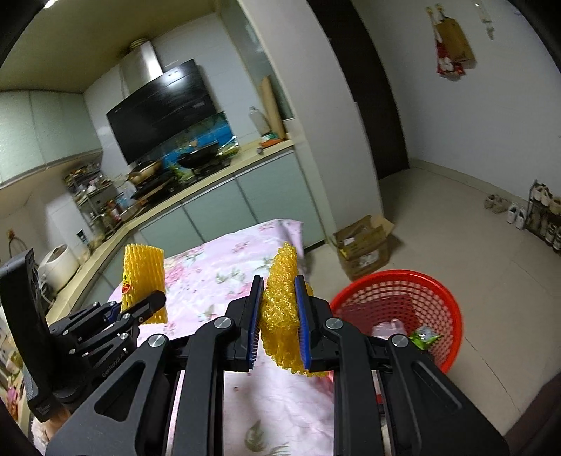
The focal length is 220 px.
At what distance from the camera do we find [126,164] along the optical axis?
1.427m

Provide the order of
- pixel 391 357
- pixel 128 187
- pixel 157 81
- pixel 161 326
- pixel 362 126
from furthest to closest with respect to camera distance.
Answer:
1. pixel 128 187
2. pixel 157 81
3. pixel 362 126
4. pixel 161 326
5. pixel 391 357

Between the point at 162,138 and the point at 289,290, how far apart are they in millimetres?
1703

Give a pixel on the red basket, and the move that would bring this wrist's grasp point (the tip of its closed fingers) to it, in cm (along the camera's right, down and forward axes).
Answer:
(435, 298), offset (23.2, 6.4, 11.7)

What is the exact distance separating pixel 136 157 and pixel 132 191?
308 millimetres

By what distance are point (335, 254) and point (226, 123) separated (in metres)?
1.281

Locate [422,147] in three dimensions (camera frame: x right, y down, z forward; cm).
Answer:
(147.4, -84.3, 172.6)

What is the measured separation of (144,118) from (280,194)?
1209 mm

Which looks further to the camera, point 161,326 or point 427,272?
point 427,272

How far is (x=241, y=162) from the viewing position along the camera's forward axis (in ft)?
3.827

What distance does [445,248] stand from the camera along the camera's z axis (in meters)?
1.002

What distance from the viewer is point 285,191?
50.79 inches

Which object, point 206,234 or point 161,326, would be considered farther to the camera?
point 206,234

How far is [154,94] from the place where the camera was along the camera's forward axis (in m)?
1.188

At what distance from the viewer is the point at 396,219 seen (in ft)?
4.657

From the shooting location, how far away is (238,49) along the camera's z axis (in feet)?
4.033

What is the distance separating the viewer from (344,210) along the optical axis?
1122 mm

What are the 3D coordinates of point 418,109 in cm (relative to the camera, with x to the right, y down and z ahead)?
(132.6, -114.4, 147.7)
